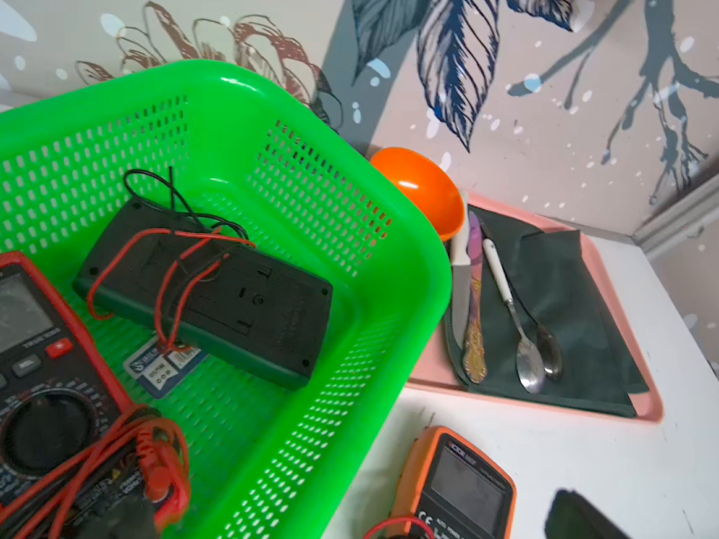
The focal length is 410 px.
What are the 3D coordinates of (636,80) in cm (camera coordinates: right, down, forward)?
(34.9, -22.3, 53.4)

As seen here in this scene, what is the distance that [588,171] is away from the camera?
642 mm

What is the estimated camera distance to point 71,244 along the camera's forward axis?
29.3 cm

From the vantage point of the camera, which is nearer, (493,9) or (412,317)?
(412,317)

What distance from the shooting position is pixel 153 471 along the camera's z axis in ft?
0.628

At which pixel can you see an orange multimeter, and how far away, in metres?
(461, 529), 0.278 metres

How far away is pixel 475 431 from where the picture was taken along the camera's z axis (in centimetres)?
37.6

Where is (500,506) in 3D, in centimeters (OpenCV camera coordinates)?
(10.1, 16.0, 29.9)

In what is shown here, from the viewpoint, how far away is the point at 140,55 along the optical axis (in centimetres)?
38.8

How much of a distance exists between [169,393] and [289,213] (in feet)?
0.584

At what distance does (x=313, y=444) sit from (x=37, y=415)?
0.454 ft

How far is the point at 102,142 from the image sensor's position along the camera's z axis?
0.913ft

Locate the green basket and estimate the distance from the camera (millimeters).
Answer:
(215,106), 343 millimeters

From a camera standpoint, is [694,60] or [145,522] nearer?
[145,522]

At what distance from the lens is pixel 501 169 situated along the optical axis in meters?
0.602

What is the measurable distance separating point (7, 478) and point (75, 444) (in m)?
0.027

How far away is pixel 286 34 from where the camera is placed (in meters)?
0.405

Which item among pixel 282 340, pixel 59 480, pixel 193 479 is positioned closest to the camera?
pixel 59 480

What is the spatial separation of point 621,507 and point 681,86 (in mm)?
497
